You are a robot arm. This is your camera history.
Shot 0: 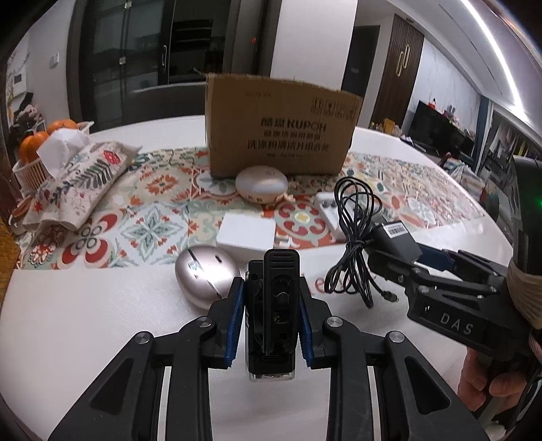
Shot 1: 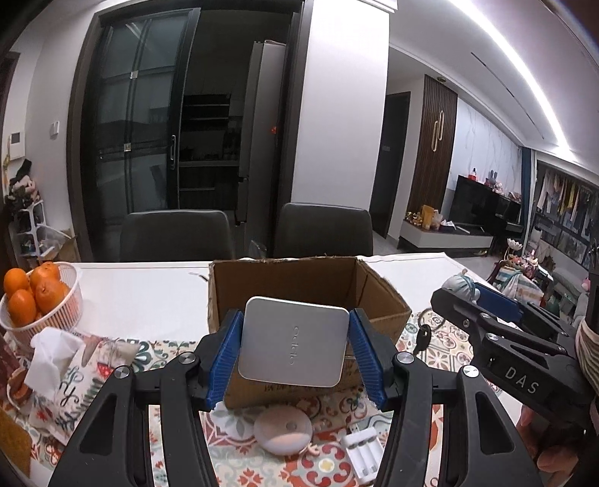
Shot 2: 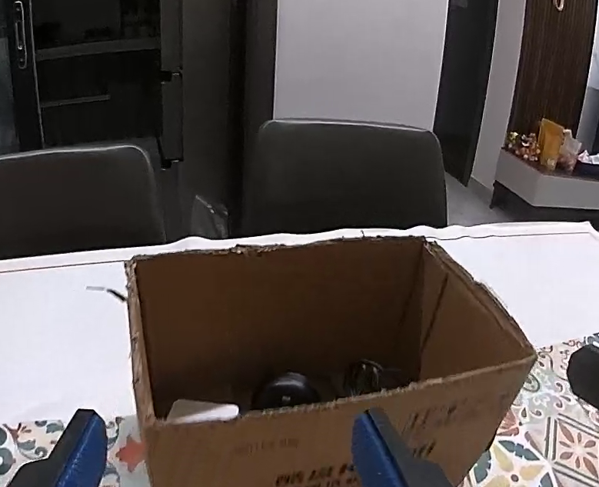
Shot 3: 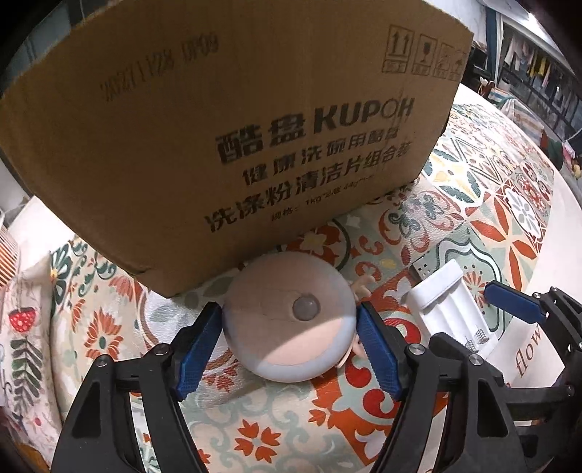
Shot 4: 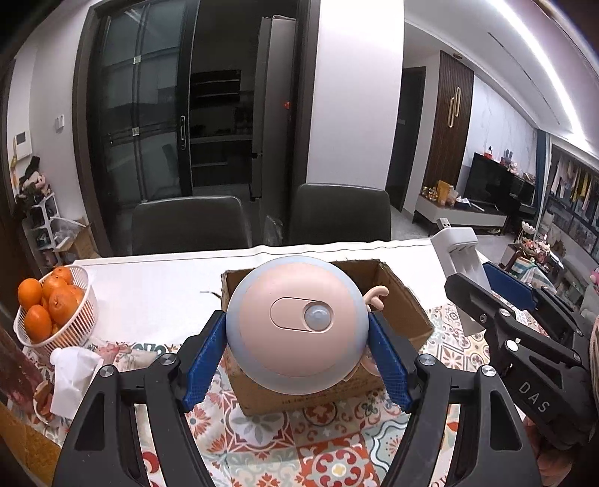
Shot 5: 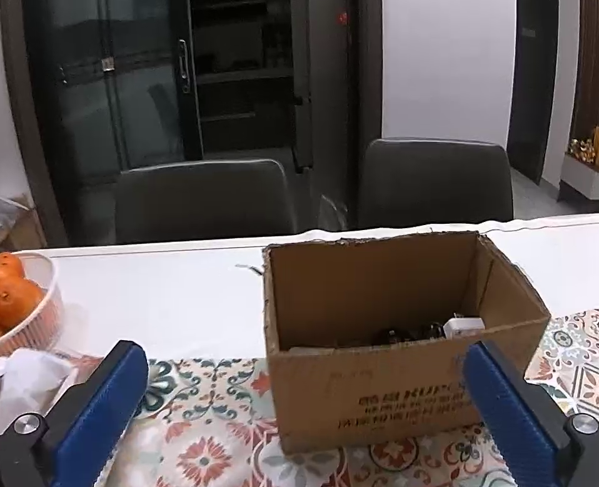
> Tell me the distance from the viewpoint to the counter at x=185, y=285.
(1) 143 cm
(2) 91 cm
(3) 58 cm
3
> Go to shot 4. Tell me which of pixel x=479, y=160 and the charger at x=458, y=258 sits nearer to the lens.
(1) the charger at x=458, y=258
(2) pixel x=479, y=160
1
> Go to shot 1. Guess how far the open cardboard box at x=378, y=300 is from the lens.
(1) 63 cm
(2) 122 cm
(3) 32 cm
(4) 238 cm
3
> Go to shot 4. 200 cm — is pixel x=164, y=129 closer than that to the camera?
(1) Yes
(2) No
1
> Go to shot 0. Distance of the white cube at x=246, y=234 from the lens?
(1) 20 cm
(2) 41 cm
1
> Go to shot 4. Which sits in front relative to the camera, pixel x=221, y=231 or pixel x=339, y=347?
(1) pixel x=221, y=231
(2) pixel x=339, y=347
2
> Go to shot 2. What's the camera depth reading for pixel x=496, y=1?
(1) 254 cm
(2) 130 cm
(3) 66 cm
1
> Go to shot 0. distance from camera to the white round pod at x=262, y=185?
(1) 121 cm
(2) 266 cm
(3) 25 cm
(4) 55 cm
3
